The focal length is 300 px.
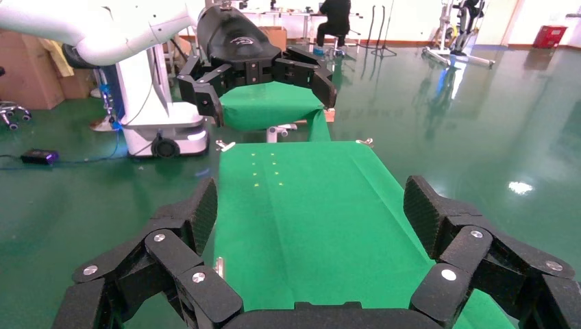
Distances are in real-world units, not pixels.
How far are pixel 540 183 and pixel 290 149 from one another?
6.098 feet

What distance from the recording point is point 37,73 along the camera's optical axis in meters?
2.617

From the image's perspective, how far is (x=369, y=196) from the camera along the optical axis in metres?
0.877

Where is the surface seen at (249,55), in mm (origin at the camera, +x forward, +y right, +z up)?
(307, -45, 116)

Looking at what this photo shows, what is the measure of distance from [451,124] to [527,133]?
607mm

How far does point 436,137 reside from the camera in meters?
2.483

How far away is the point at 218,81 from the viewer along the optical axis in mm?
282

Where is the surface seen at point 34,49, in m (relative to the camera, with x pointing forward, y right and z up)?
(2.585, -2.251, 1.038)

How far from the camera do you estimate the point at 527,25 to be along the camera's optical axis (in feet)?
16.815

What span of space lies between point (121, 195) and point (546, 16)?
6823 mm

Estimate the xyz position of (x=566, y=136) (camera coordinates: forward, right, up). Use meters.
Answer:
(2.470, 2.285, 0.260)

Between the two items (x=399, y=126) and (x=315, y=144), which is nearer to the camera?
(x=315, y=144)

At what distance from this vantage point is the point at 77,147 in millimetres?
2191

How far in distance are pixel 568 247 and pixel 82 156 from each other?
296.9cm

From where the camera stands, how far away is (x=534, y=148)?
2.320m

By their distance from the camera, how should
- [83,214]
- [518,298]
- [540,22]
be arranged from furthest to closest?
[540,22] > [83,214] > [518,298]

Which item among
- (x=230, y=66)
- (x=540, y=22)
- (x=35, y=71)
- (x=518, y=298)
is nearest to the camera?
(x=518, y=298)

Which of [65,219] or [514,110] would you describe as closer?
[65,219]

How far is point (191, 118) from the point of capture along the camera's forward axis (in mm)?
2047

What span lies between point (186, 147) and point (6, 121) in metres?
1.640

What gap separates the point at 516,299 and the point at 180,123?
2107 mm

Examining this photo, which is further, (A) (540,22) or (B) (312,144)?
(A) (540,22)

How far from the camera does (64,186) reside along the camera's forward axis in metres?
1.799
